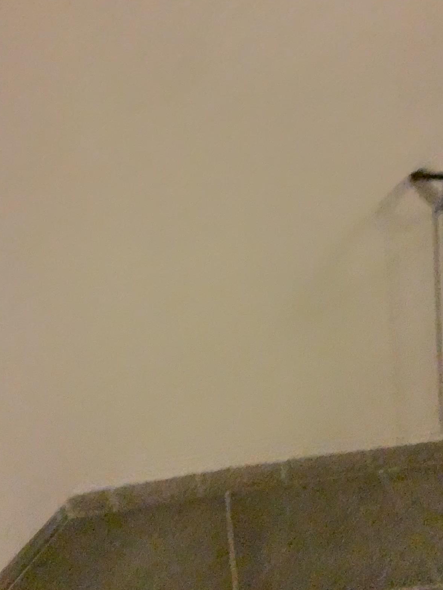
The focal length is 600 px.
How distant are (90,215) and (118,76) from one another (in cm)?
42

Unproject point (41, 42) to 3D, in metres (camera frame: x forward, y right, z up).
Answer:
(1.74, -0.52, 0.73)

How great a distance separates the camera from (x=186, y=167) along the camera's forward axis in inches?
73.2

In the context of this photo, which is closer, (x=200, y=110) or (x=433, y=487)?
(x=200, y=110)

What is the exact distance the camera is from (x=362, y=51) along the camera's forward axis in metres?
1.78

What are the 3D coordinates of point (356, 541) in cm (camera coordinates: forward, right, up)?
(180, 40, -73)

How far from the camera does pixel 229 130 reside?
1.83 metres

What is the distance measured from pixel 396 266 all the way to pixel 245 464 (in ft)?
2.88

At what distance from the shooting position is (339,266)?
1.97m

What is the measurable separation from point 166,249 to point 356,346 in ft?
2.37

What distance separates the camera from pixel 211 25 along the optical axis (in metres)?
1.74

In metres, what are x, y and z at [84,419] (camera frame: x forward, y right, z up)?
(2.09, -0.47, -0.43)

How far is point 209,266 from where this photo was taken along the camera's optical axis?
196 centimetres

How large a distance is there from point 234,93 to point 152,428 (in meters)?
1.15

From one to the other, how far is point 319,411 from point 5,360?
1.07 metres

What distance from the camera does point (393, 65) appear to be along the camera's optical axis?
5.88ft

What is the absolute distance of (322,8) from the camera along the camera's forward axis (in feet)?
5.70

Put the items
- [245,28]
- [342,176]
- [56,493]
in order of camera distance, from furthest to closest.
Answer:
[56,493], [342,176], [245,28]

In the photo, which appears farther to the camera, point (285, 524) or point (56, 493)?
point (56, 493)

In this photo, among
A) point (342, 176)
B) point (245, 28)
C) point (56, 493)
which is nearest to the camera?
point (245, 28)

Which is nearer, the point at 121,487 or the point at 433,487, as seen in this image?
the point at 433,487

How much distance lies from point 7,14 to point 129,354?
3.58 ft

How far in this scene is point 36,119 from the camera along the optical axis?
1.79m
